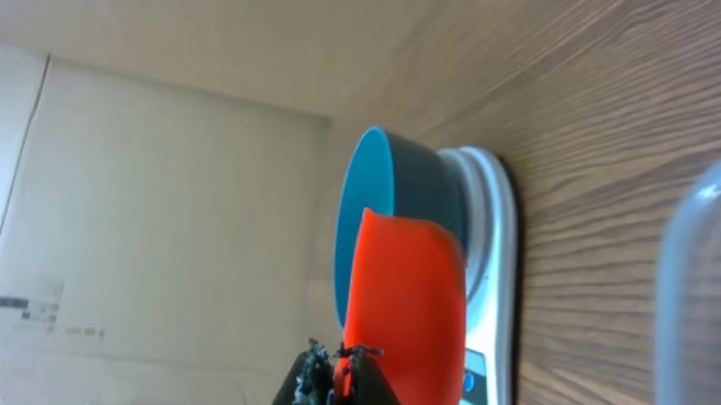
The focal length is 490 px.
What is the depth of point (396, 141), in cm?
35.3
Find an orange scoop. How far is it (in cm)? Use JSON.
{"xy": [405, 309], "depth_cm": 11.9}
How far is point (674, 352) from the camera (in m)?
0.144
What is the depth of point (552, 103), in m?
0.341
